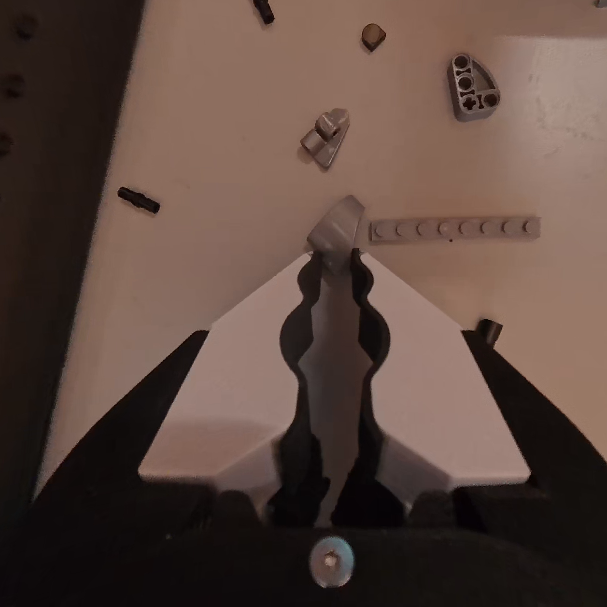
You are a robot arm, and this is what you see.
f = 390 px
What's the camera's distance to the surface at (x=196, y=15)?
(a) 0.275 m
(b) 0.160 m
(b)
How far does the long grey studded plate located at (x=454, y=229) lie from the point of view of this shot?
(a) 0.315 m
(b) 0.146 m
(b)
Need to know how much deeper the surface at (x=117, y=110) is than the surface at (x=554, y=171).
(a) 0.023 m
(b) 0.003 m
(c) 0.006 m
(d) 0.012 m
(a)
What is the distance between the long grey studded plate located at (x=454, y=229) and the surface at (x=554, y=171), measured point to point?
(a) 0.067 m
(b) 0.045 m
(b)
